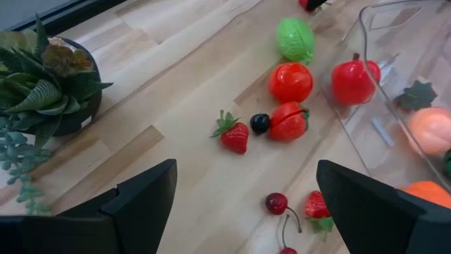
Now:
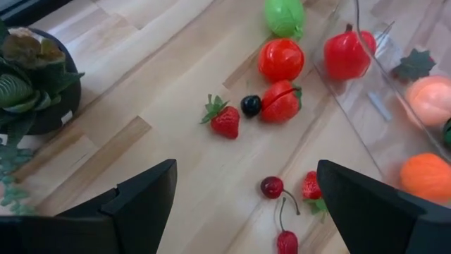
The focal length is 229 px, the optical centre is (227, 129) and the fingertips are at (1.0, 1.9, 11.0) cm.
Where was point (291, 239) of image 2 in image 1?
out of view
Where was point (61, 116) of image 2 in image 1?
[82, 121]
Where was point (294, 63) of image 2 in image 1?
[304, 86]
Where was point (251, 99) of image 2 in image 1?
[261, 117]
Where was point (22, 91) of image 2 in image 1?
[53, 96]
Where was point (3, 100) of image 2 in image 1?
[38, 103]
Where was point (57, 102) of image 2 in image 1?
[82, 108]
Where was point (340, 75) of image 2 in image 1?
[346, 100]
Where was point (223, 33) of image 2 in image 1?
[237, 52]
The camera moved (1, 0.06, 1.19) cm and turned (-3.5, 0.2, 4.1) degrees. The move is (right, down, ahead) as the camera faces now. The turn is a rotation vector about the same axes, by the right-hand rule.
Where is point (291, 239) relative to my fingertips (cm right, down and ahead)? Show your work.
Match in image 1: out of view, so can't triangulate
Depth ≈ 21.6 cm
Right of the camera = (x - centre x) * depth / focal length = (291 - 227) * 21.6 / 229 = 6.0 cm
Down from the camera = (y - centre y) * depth / focal length = (239 - 129) * 21.6 / 229 = 10.4 cm
Offset = (right, down, depth) - fingertips = (6.0, 10.4, 21.6) - (1.0, 1.9, 11.0) = (5.0, 8.5, 10.6) cm
Between the fingers? no
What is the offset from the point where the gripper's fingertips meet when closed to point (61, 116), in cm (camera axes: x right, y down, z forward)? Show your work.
Match in image 1: (82, 121)
Lens distortion: small
Corrected for the turn = (82, 121) rotated by (3.5, -0.2, -4.1) degrees = (80, 117)
Disparity in x = 80 - 61 = 19 px
Pixels from centre = 80 - 227 = -147 px
Depth = (focal length * move right - pixels from centre * move ahead) / disparity = (229 * 1 - (-147) * 1.19) / 19 = (229 - (-174.93)) / 19 = 403.93 / 19 = 21.3 cm
Right of the camera ≈ -15.6 cm
Down from the camera ≈ -1.2 cm
Offset = (right, down, depth) - fingertips = (-15.6, -1.2, 21.3) - (1.0, 1.9, 11.0) = (-16.6, -3.1, 10.3) cm
Between the fingers? no
